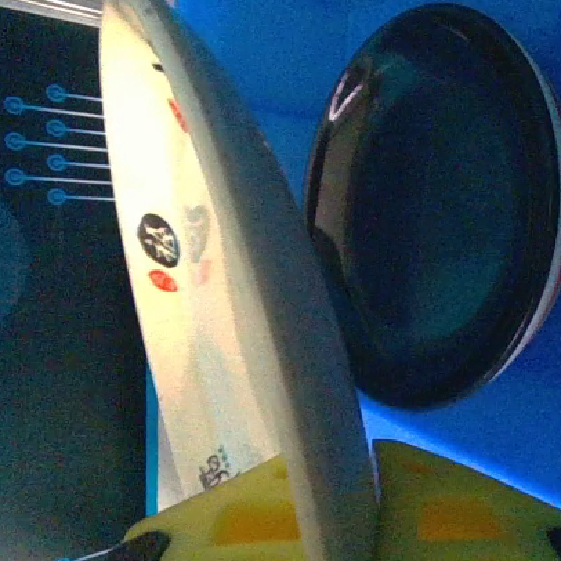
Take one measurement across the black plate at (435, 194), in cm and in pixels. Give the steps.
Physical size ≈ 13.3 cm
Opposite edges: (390, 22), (497, 374)
Size in the image = √((497 - 390)² + (374 - 22)²) = 368 px
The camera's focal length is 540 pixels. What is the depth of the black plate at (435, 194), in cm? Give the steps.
Distance = focal length × physical size / size in the image = 540 × 13.3 / 368 = 19.5 cm
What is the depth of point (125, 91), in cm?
14.2
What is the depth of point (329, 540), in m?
0.058
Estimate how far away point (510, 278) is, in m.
0.169
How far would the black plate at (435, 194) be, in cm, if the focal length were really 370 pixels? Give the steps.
Distance = focal length × physical size / size in the image = 370 × 13.3 / 368 = 13.4 cm
